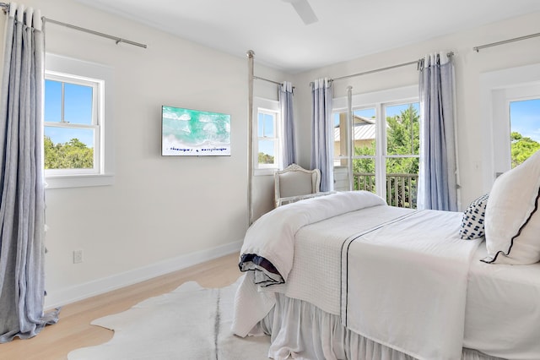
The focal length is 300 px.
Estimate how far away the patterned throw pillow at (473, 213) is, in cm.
155.3
